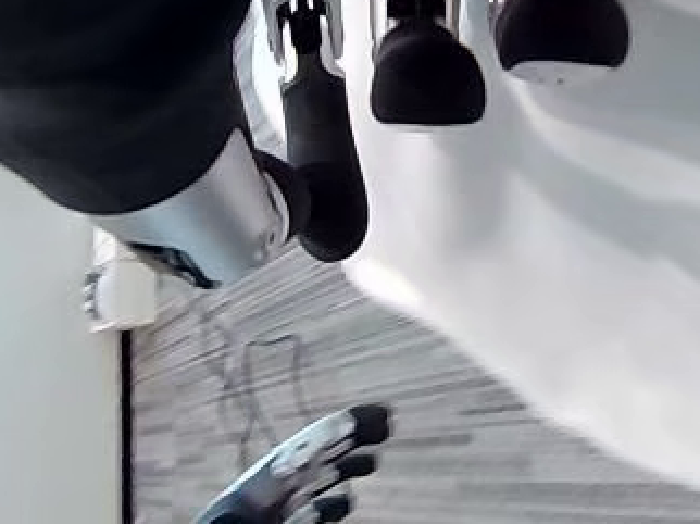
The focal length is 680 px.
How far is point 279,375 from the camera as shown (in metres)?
1.336

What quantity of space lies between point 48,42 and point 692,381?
21.5cm

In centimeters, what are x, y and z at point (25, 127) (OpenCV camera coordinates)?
(-3.1, -1.3, 6.3)

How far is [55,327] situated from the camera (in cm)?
184.5

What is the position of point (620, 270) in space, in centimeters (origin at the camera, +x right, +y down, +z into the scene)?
(8.5, 0.2, 22.2)

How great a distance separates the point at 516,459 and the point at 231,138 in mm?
880

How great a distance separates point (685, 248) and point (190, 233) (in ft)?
0.520

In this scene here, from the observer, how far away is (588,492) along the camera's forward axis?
0.826 m

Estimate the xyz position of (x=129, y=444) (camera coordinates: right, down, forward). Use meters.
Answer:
(-0.612, 0.500, 1.930)

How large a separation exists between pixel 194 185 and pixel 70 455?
6.350ft

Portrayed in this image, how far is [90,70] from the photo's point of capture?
0.195 ft

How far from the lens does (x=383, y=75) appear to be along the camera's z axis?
14.4cm

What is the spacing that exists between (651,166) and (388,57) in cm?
9.6

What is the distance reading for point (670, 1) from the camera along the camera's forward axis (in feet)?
0.556

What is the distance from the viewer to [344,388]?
3.837 feet

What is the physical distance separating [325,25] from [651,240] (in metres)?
0.124

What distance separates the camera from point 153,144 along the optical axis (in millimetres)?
72

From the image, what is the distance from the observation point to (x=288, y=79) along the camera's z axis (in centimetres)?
14.9
